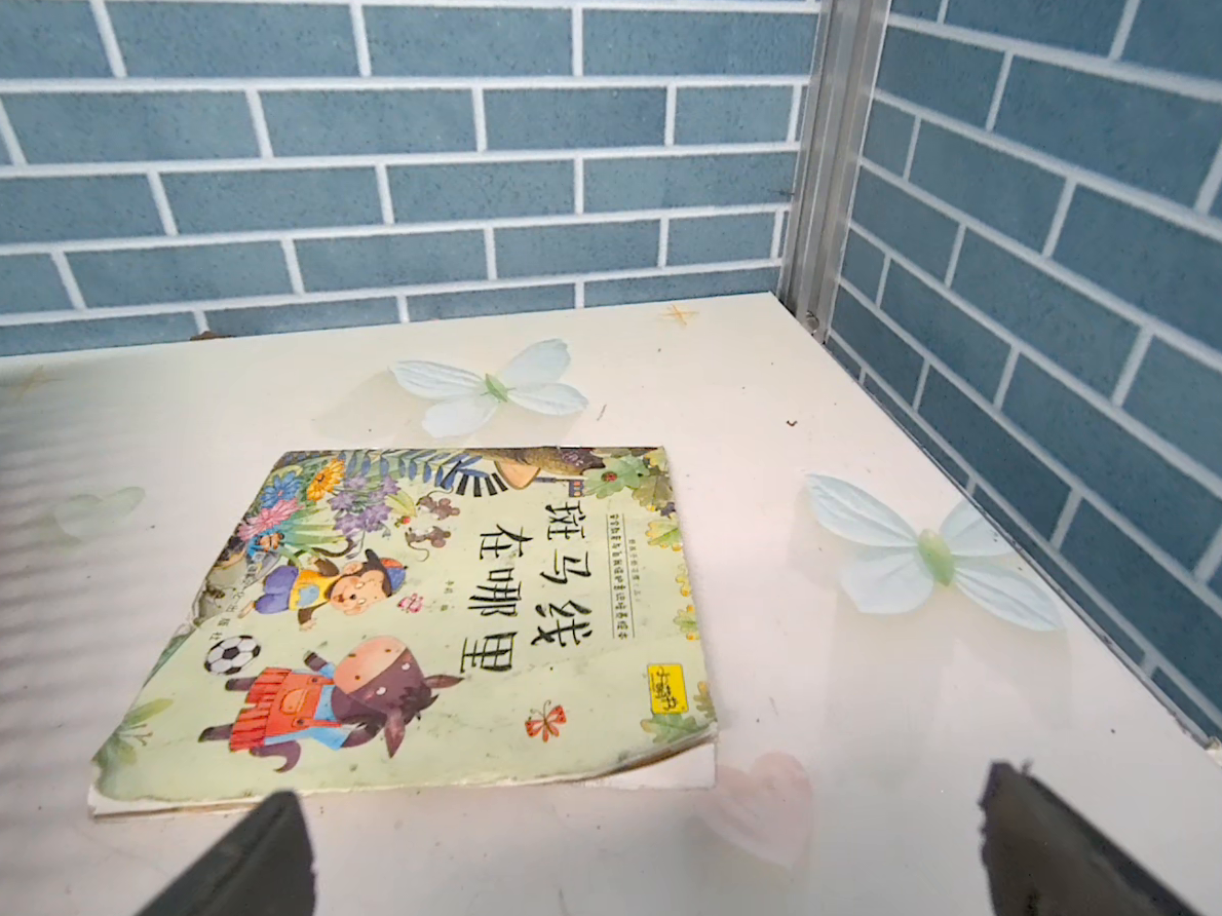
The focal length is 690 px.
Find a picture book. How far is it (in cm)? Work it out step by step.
Pixel: (442, 626)
Edge pixels: (175, 635), (689, 596)
Span in pixels = sqrt((689 - 175)^2 + (635 - 596)^2) = 515 px
Physical span ≈ 18.8 cm
Depth = focal length * physical span / span in pixels = 690 * 18.8 / 515 = 25.2 cm
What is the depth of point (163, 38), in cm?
36.9
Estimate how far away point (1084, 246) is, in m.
0.321
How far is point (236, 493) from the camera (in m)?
0.316
